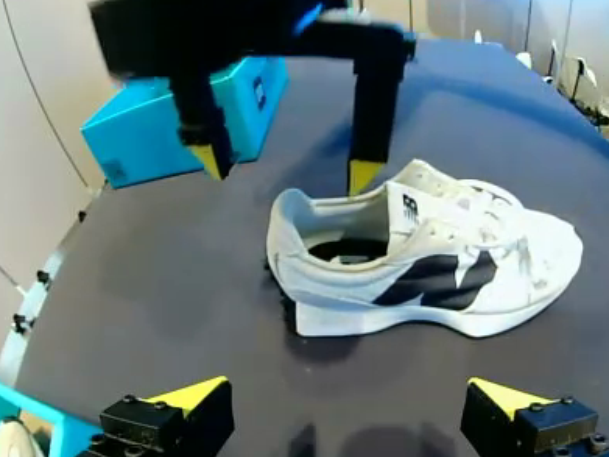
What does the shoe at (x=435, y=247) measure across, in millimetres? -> About 127 millimetres.
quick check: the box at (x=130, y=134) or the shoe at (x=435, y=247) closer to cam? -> The shoe, by the look of it.
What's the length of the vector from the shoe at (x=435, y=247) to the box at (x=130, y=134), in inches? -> About 18.9 inches, straight-line.
